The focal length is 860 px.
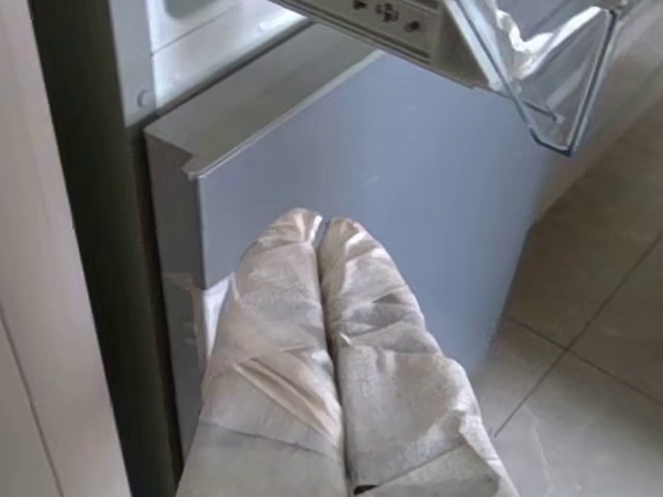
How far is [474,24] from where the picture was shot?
1.422 feet

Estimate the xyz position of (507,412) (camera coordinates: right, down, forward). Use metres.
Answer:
(0.269, 0.257, 1.375)

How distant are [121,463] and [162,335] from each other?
17.8 cm

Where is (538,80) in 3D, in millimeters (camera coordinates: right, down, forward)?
(105, -87, 467)

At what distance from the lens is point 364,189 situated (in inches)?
27.27

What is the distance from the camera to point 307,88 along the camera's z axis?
572 mm

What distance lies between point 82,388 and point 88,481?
0.124 metres

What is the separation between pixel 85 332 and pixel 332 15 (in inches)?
11.79

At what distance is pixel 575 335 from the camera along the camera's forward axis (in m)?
1.500

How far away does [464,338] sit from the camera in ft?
3.916

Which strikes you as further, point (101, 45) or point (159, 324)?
point (159, 324)

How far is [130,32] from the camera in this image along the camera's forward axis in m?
0.492

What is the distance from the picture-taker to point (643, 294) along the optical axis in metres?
1.578

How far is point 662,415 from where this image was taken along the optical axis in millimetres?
1399

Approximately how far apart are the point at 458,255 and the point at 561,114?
1.834 feet

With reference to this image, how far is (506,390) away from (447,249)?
0.535 m

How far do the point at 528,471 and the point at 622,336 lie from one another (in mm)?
341

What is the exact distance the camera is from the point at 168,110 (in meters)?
0.554

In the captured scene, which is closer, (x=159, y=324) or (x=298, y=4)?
(x=298, y=4)

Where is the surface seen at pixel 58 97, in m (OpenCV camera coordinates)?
(-0.172, -0.095, 0.527)

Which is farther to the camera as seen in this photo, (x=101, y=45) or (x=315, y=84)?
(x=315, y=84)
